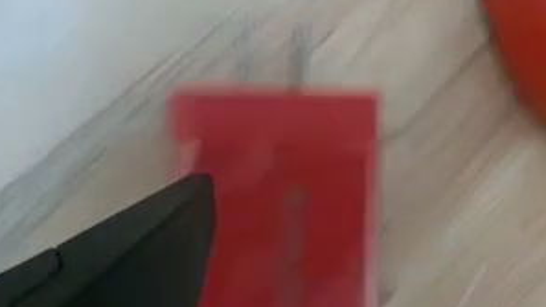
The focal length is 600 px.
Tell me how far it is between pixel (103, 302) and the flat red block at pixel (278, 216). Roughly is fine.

about 78 mm

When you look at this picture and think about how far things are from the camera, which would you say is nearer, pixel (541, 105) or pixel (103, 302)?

pixel (103, 302)

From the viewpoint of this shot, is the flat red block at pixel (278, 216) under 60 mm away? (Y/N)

N

